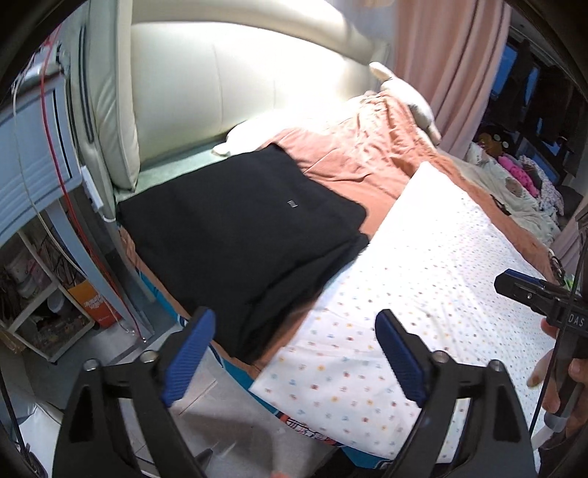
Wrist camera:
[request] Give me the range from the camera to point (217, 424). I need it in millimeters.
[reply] That's 471 mm.
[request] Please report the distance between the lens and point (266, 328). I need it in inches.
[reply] Estimated at 8.6 in.
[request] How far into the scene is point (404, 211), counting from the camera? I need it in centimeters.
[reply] About 52.7 cm from the camera.
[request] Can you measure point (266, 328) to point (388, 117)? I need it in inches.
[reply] Somewhere around 32.4 in.
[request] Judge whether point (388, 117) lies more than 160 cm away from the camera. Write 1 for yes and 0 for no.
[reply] 0
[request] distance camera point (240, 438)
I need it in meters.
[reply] Approximately 0.454 m.
